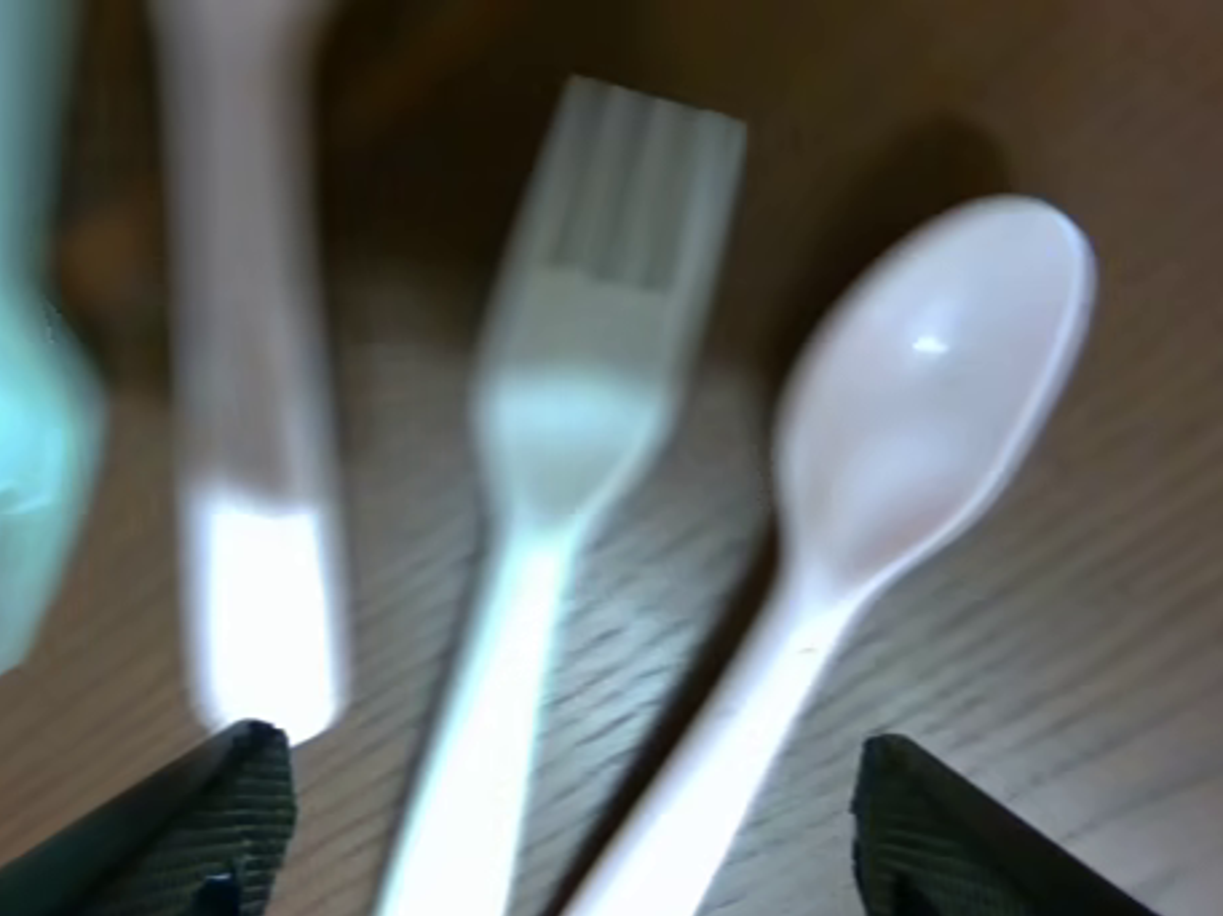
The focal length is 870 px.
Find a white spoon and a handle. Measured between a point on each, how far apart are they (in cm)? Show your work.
White spoon: at (929, 376), depth ≈ 12.3 cm
Handle: at (453, 861), depth ≈ 15.4 cm
Difference across the image ≈ 10.9 cm
Depth difference = 15.4 − 12.3 = 3.1 cm
Straight-line distance = √(difference across the image² + depth difference²) = √(10.9² + 3.1²) = 11.3 cm
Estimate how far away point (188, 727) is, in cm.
14.6
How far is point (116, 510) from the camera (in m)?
0.132
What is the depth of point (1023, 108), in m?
0.112
